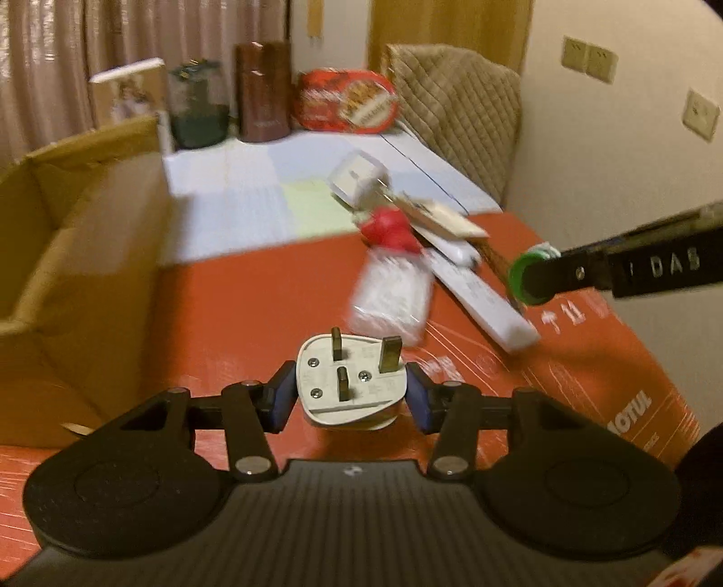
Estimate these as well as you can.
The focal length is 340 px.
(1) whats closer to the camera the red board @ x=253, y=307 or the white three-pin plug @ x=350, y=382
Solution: The white three-pin plug is closer.
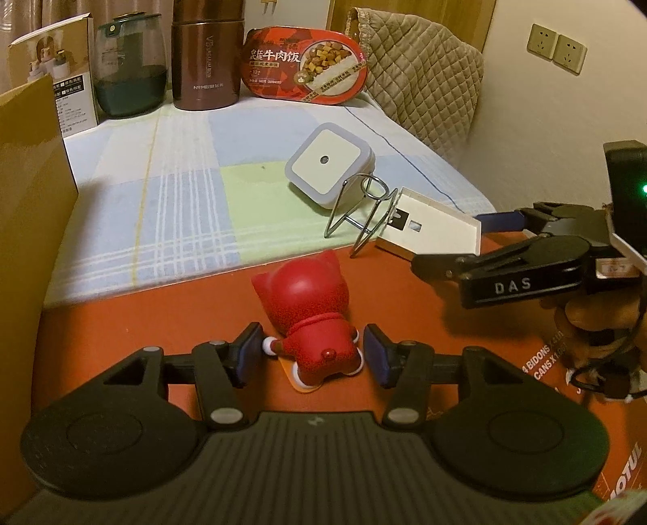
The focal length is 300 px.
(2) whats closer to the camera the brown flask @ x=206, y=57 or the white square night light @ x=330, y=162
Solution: The white square night light is closer.
